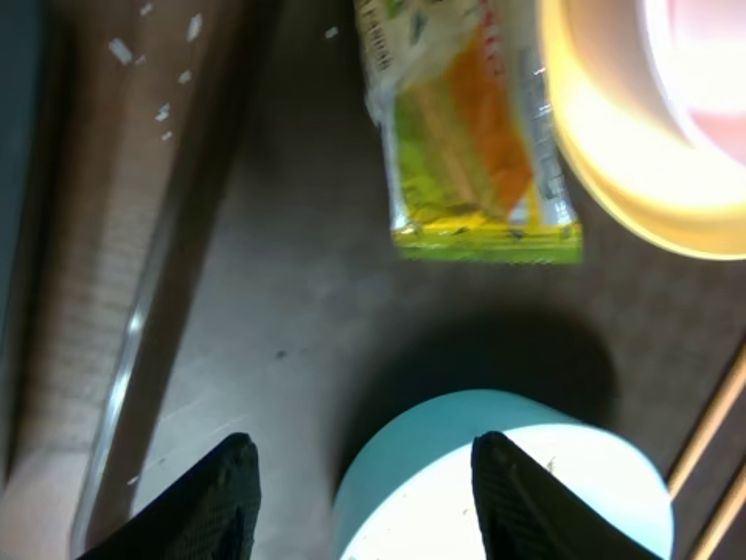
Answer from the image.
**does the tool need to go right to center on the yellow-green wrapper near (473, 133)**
Yes

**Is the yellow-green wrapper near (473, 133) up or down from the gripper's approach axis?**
Up

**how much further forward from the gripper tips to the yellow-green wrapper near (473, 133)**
7.8 centimeters

